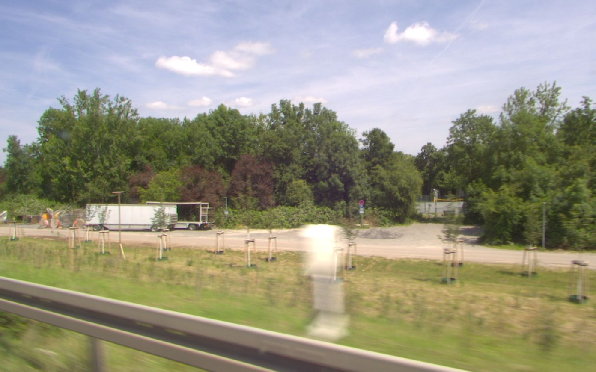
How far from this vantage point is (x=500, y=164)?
1738 inches

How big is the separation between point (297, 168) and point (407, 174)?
52.1 feet

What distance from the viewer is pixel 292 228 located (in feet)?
181

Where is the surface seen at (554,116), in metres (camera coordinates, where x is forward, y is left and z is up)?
(49.65, -31.35, 8.24)

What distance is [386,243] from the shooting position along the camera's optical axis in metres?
40.5

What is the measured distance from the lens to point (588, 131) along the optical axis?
46668 millimetres

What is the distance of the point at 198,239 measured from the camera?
44074 millimetres

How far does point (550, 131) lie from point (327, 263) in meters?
36.4

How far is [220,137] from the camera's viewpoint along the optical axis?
67152 mm

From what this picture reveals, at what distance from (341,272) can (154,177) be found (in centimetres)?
4262

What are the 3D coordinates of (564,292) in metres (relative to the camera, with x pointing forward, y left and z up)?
(20.15, -13.36, -5.14)

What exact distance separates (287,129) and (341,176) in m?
11.7

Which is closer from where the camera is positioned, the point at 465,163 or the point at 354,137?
the point at 465,163

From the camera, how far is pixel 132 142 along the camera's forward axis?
227 feet

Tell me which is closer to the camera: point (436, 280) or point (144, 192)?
point (436, 280)

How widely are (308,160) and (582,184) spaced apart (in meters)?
40.0

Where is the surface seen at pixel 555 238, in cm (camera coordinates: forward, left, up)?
(3485, -2223, -436)

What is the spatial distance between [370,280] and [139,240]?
29.4 metres

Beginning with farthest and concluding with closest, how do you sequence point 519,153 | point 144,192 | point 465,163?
point 144,192 → point 465,163 → point 519,153

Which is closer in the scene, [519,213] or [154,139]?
[519,213]

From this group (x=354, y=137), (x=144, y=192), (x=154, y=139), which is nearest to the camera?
(x=354, y=137)

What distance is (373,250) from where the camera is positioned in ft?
119

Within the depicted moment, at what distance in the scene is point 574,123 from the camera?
4384cm
